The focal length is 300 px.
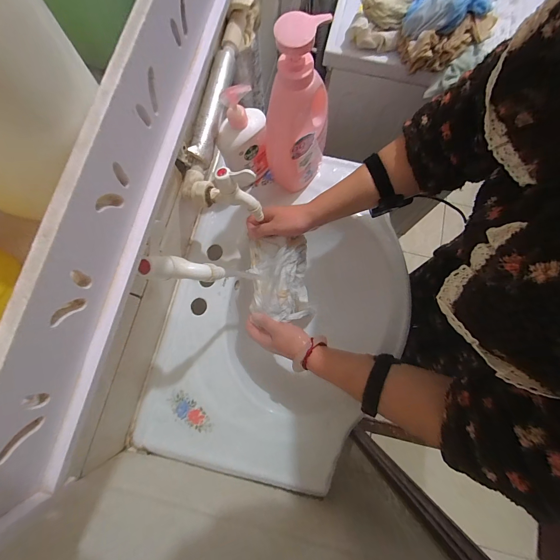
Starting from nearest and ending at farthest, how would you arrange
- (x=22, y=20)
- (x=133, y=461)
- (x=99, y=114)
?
(x=22, y=20)
(x=99, y=114)
(x=133, y=461)

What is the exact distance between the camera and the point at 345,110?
681mm

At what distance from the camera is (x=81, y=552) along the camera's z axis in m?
0.280

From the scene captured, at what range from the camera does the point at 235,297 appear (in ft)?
1.887

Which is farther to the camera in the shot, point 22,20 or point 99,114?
point 99,114

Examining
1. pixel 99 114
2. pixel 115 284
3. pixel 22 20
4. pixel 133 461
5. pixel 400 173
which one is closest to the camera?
pixel 22 20

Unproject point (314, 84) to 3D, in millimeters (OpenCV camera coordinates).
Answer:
(45, -255, 389)

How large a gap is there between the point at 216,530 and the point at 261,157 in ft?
1.872

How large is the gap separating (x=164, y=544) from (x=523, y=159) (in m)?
0.487

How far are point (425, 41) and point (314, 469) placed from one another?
74.4cm

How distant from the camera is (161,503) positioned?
38.7 cm

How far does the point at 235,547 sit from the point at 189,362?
0.277m

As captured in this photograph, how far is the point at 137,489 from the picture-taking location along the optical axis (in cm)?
40.9

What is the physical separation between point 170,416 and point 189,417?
3.3cm

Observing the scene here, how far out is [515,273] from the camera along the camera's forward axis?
20.4 cm

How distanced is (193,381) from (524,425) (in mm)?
463

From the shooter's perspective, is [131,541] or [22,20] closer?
[22,20]

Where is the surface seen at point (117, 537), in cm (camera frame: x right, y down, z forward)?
(-16.6, 26.4, 30.7)

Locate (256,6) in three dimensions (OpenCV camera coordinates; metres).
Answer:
(-0.039, -0.461, 0.505)

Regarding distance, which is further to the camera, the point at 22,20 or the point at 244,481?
the point at 244,481

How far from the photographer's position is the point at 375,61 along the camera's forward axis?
0.579 m

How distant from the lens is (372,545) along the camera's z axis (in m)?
0.407

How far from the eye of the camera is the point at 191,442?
50.9 cm
